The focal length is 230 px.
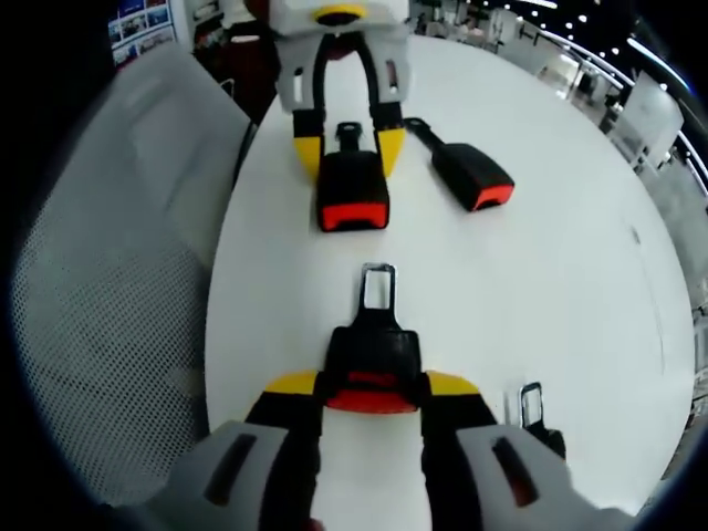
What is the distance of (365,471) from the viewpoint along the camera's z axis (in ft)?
0.336

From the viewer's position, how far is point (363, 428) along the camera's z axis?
0.116 m

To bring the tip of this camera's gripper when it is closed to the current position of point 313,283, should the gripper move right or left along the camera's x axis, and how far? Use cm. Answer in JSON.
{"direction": "left", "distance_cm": 3.7}

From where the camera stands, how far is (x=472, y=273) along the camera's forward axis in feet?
0.519

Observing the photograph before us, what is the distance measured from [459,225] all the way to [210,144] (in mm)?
271

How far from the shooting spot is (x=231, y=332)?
5.47 inches

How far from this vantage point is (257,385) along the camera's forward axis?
0.125 m

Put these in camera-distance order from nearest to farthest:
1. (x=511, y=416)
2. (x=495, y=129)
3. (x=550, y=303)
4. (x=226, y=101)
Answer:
(x=511, y=416), (x=550, y=303), (x=226, y=101), (x=495, y=129)

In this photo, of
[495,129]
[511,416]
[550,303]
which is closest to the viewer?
[511,416]

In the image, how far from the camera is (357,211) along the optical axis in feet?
0.496

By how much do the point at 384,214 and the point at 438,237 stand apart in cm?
4.8

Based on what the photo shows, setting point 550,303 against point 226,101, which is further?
point 226,101

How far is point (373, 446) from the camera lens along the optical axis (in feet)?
0.362

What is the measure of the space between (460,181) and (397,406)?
17.2 cm

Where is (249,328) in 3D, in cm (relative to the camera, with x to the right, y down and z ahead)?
(-7.6, 3.8, 14.1)

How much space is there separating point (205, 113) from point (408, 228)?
0.262 metres

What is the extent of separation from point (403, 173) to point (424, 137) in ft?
0.226

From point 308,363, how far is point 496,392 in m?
0.125

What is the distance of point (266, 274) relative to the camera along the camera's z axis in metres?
0.157

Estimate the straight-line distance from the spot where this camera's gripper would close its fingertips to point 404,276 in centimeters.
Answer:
7.1

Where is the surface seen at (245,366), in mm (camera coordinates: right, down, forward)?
(-76, 62, 130)

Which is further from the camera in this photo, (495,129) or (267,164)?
(495,129)

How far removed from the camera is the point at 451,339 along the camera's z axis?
0.139m

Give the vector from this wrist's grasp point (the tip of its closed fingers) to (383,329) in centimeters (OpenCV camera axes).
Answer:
(0.8, -3.0, 0.0)

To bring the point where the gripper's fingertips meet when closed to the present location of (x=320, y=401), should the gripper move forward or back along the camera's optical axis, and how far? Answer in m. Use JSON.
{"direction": "back", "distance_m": 0.036}

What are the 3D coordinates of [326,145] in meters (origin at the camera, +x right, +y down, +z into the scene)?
(-0.038, -0.134, 0.222)

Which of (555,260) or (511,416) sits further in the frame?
(555,260)
